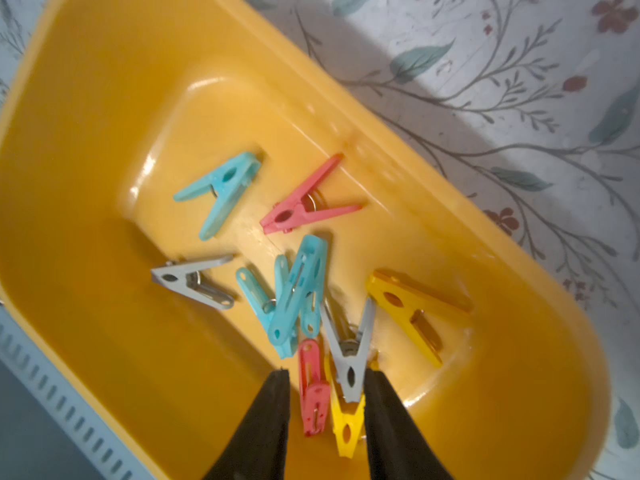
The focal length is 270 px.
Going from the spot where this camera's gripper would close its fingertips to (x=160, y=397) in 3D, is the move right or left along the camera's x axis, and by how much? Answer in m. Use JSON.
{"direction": "left", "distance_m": 0.084}

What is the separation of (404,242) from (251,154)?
0.319 ft

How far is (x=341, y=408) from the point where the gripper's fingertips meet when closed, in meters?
0.083

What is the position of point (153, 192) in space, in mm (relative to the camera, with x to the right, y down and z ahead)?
(-109, -29, 178)

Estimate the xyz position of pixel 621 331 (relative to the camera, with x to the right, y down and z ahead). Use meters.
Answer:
(0.150, 0.042, 0.132)

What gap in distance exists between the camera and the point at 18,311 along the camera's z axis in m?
0.130

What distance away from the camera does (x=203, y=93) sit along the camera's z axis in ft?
0.526

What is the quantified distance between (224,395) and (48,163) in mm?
145

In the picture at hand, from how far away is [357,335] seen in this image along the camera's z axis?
0.157 meters

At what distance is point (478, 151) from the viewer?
0.135 metres

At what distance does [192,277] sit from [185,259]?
1.5 cm

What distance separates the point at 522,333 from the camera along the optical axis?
0.115 metres

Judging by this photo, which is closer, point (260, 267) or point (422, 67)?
point (422, 67)

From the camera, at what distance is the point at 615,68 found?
118mm

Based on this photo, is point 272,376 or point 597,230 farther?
point 597,230

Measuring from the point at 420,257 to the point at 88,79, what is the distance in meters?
0.181

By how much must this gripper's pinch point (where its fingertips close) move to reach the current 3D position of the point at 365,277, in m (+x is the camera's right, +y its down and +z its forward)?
(0.024, -0.029, 0.060)

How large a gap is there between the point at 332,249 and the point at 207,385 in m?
0.103

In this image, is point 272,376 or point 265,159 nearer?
point 272,376

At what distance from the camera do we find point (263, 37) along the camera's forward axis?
3.38 inches

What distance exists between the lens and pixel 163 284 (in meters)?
0.172

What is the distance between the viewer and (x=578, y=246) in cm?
13.1

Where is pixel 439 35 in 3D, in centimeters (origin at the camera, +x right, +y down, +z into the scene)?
(6.0, -9.6, 13.2)

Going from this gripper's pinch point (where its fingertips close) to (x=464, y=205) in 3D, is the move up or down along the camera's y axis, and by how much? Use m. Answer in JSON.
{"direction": "up", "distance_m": 0.059}

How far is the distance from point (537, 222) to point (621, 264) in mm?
42
